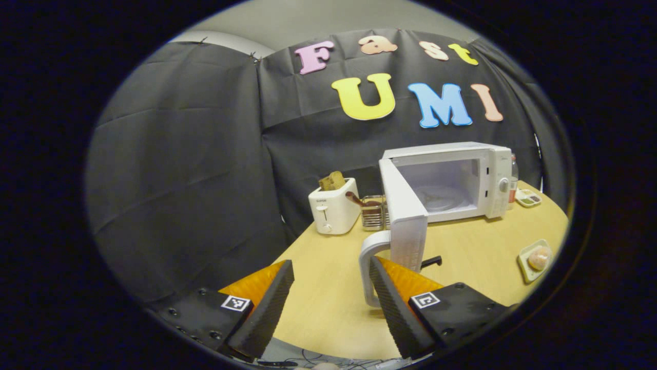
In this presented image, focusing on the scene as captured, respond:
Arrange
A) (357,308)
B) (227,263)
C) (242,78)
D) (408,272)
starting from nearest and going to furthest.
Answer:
(408,272)
(357,308)
(227,263)
(242,78)

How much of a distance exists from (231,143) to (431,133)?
109.5 centimetres

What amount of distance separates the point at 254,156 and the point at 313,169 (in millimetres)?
358

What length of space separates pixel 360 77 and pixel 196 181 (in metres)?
1.091

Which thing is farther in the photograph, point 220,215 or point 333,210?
point 220,215

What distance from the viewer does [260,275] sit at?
10.5cm

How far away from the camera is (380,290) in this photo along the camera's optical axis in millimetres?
97

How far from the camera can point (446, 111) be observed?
26.02 inches

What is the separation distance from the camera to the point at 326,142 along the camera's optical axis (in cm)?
88.4

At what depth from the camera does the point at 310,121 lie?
875 millimetres

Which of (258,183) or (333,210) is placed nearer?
(333,210)

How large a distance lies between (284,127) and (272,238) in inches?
30.29

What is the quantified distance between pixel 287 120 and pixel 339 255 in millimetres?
869

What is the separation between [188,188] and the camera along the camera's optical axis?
0.549 m

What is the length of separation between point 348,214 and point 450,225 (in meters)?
0.372

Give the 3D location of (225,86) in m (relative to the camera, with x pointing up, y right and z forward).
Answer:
(0.696, -0.621, 0.660)

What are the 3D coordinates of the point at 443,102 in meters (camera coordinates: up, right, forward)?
(0.562, 0.678, 0.651)

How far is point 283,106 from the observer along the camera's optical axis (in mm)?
900

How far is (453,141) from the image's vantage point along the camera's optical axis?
2.278ft

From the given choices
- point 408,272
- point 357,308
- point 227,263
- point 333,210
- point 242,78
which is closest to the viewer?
point 408,272

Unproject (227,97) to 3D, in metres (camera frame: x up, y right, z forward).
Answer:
(0.598, -0.588, 0.687)

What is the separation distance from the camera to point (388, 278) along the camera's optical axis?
0.320 feet

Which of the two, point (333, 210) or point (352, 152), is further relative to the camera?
point (352, 152)
